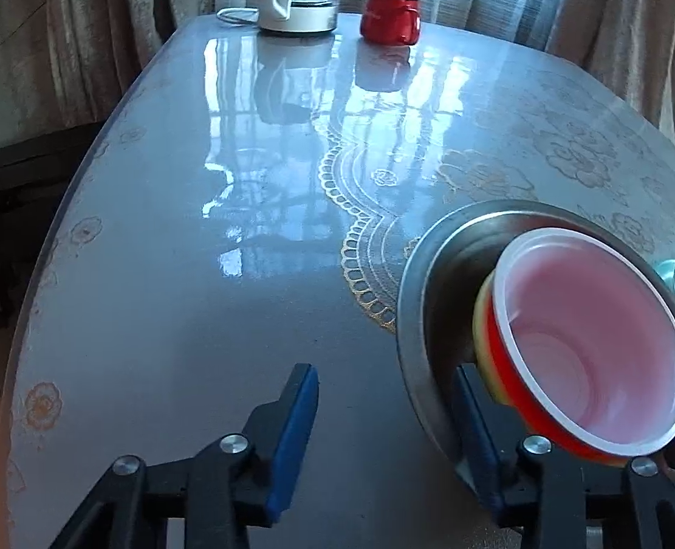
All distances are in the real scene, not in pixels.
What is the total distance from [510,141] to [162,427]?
386 millimetres

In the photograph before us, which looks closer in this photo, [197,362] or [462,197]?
[197,362]

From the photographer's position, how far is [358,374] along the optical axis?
172 mm

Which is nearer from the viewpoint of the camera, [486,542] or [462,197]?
[486,542]

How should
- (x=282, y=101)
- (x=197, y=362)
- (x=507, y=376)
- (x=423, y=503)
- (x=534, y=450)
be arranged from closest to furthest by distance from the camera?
(x=534, y=450)
(x=507, y=376)
(x=423, y=503)
(x=197, y=362)
(x=282, y=101)

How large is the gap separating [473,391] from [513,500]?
39 millimetres

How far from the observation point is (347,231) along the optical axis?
0.760 feet

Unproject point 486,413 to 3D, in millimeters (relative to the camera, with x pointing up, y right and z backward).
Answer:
(-36, 38, -86)

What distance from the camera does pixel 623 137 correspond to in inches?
17.44

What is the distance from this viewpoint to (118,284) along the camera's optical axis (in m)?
0.190

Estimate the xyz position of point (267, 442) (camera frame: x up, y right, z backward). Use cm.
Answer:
(-3.9, -1.7, -8.1)

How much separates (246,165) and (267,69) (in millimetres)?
207

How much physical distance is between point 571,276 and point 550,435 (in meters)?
0.097

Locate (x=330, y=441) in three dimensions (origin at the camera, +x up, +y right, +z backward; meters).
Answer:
(-0.072, -0.004, -0.150)

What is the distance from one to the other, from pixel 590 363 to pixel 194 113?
37.2 cm

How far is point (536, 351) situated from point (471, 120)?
11.29 inches

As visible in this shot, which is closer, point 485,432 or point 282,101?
point 485,432

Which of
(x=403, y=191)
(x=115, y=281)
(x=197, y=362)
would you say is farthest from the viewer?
(x=403, y=191)

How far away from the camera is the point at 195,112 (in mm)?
316

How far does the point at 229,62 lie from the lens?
404mm

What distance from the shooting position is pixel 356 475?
142mm

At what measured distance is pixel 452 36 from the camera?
24.97 inches

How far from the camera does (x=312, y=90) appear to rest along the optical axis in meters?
0.362
